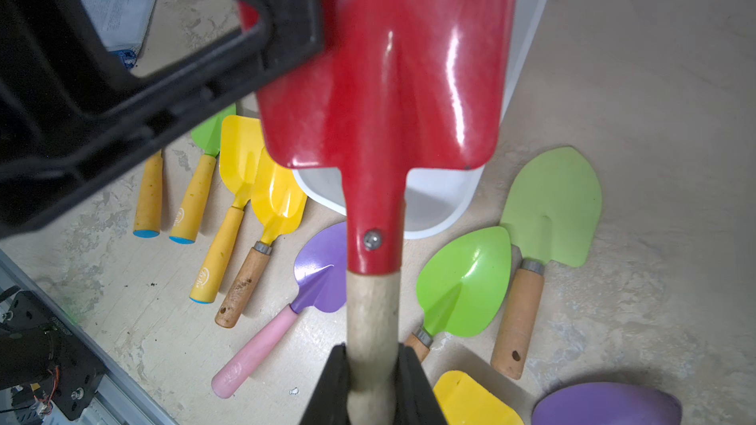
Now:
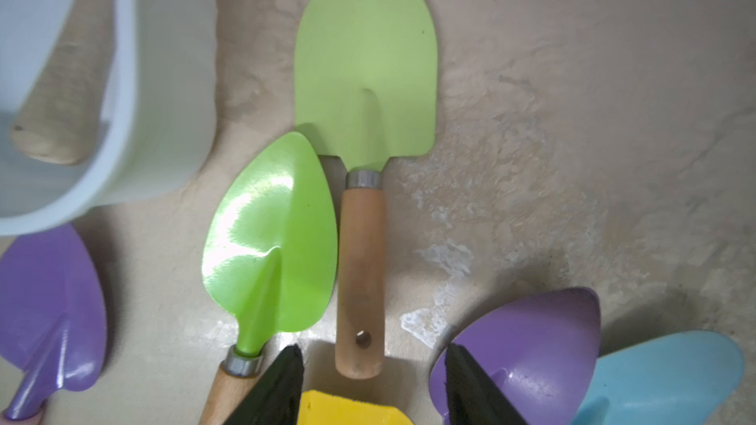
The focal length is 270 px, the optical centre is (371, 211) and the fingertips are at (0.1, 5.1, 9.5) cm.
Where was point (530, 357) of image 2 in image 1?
out of view
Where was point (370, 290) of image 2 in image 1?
[526, 331]
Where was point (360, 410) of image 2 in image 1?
[492, 401]
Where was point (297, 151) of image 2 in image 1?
[499, 237]
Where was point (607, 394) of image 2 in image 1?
out of view
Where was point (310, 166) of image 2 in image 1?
[503, 247]
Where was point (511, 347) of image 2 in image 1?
[603, 414]
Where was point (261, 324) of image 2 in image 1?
[440, 322]
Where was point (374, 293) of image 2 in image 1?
[527, 334]
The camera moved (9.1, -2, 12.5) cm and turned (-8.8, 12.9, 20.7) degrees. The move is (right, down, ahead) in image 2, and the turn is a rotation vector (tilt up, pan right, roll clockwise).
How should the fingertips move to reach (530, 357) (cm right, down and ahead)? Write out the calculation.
Match in image 1: out of view, so can't triangulate
Estimated depth ≈ 14.4 cm
Right of the camera ≈ 8.5 cm
Down from the camera ≈ 7.3 cm
Offset = (right, down, depth) − fingertips = (8.5, 7.3, 14.4) − (0.1, 5.1, 9.5) = (8.4, 2.2, 4.9) cm
Would closing now pinch that exact spot? no
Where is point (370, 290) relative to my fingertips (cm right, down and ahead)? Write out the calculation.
Match in image 1: (526, 331)
Lens distortion: small
Without the rotation = (526, 331) rotated by (8.8, -12.9, -20.7) degrees = (470, 233)
Disparity in x = 470 − 370 = 100 px
Pixels from centre = 470 − 371 = 99 px
Depth = (focal length × move right − pixels from centre × move ahead) ÷ disparity = (270 × 9.1 − 99 × 12.5) ÷ 100 = (2457 − 1237.5) ÷ 100 = 1219.5 ÷ 100 = 12.2 cm
Right of the camera ≈ -0.1 cm
Down from the camera ≈ 3.3 cm
Offset = (right, down, depth) − fingertips = (-0.1, 3.3, 12.2) − (0.1, 5.1, 9.5) = (-0.2, -1.8, 2.7) cm
Would closing now pinch that exact spot? no
